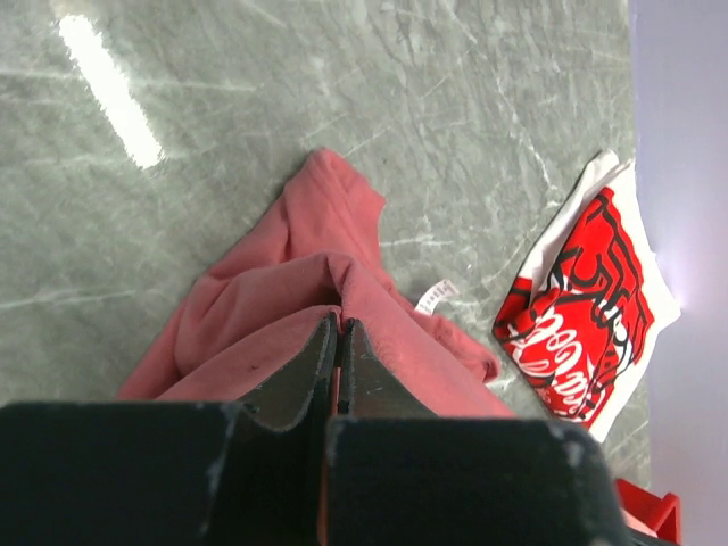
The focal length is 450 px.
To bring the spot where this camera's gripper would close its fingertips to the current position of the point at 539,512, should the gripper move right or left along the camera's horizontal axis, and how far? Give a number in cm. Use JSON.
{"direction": "right", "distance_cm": 1.8}

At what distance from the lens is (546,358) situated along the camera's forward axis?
421 mm

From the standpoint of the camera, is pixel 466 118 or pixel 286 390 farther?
pixel 466 118

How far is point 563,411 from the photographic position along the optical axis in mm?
477

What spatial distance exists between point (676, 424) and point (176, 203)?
2.460 feet

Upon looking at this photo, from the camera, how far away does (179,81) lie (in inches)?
8.97

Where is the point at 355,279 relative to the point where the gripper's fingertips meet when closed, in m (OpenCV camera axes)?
(0.003, -0.016, 0.009)

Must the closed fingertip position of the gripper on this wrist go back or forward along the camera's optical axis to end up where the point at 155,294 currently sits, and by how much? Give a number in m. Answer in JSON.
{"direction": "forward", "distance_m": 0.095}

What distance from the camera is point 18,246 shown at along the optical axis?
206mm

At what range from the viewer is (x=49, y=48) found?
196 millimetres

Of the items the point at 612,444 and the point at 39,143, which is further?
the point at 612,444

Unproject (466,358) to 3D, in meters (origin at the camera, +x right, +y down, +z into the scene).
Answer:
(0.086, 0.068, 0.364)

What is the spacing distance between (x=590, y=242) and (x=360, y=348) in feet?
1.263

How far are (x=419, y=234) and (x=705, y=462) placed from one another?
2.062 feet

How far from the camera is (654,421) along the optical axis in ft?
2.242

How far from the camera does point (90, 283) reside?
226 mm

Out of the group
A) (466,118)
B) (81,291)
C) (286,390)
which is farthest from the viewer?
(466,118)

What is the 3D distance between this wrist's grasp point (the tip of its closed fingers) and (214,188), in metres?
0.143

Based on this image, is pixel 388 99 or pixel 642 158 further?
pixel 642 158

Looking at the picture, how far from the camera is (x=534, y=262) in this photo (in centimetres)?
41.9

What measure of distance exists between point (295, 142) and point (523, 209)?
0.760 feet

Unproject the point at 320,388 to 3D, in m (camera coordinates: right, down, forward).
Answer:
(-0.008, 0.022, 0.088)

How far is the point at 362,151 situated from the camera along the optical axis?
298mm

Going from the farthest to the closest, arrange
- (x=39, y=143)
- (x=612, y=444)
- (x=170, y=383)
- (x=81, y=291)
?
1. (x=612, y=444)
2. (x=170, y=383)
3. (x=81, y=291)
4. (x=39, y=143)

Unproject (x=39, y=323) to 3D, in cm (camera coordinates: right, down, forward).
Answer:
(-15.9, 2.4, 21.7)

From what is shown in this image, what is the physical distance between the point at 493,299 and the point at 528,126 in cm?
15.5

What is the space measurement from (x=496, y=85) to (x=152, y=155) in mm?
263
